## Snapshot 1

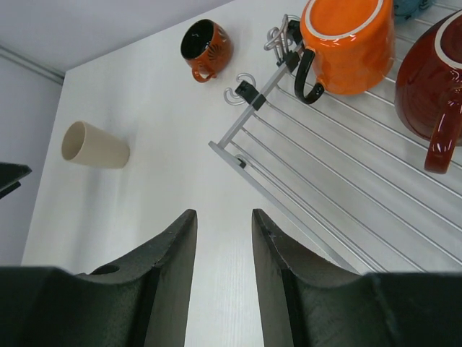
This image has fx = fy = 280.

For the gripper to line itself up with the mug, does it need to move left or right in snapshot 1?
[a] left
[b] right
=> b
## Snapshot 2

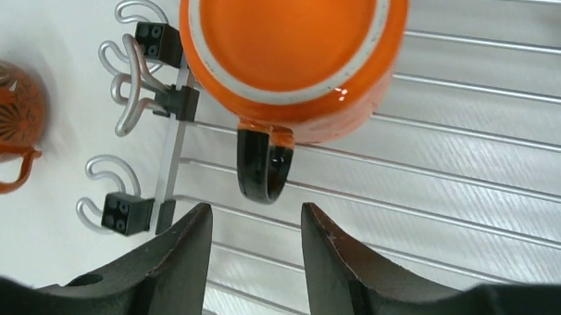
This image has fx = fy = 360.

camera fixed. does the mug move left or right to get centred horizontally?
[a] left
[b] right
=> b
